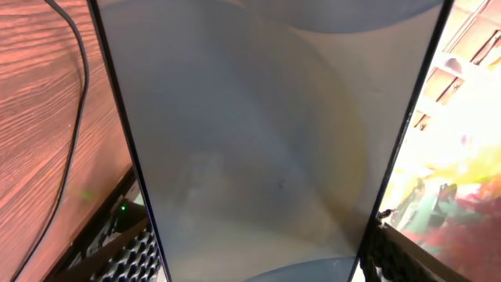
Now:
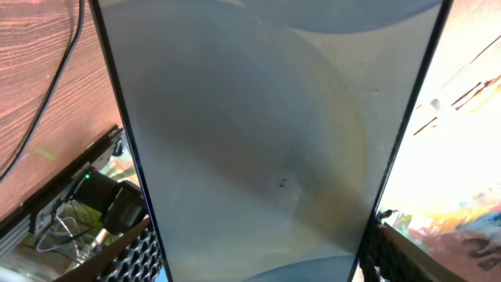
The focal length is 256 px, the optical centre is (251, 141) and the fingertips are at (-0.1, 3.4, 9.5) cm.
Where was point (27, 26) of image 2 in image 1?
[43, 86]
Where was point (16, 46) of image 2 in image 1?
[37, 106]
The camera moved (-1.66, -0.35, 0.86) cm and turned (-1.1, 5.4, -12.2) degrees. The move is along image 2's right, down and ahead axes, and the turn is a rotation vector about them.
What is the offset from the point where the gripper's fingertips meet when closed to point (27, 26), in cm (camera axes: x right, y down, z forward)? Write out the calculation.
Same point in image 1: (43, 86)
Lens distortion: small
Corrected for the turn = (43, 86) rotated by (1.1, -5.4, 12.2) degrees = (17, 26)
Shift in x = 17 − 27 = -10 px
Pixels from centre = 17 − 251 = -234 px
Depth = (focal length × move right − pixels from centre × move ahead) / shift = (256 × (-1.66) − (-234) × 0.86) / (-10) = (-424.96 − (-201.24)) / (-10) = -223.72 / (-10) = 22.4 cm
Right of the camera ≈ -19.8 cm
Down from the camera ≈ -10.2 cm
From the fingertips = (right, down, depth) − fingertips = (-19.8, -10.2, 22.4) − (-0.1, 3.4, 9.5) = (-19.7, -13.6, 12.9) cm
Would closing now pinch that exact spot? no
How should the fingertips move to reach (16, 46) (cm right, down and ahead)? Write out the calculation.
Same point in image 1: (37, 106)
Lens distortion: small
Corrected for the turn = (37, 106) rotated by (1.1, -5.4, 12.2) degrees = (6, 46)
Shift in x = 6 − 16 = -10 px
Pixels from centre = 6 − 251 = -245 px
Depth = (focal length × move right − pixels from centre × move ahead) / shift = (256 × (-1.66) − (-245) × 0.86) / (-10) = (-424.96 − (-210.7)) / (-10) = -214.26 / (-10) = 21.4 cm
Right of the camera ≈ -19.9 cm
Down from the camera ≈ -8.0 cm
From the fingertips = (right, down, depth) − fingertips = (-19.9, -8.0, 21.4) − (-0.1, 3.4, 9.5) = (-19.8, -11.4, 11.9) cm
Would closing now pinch that exact spot? no
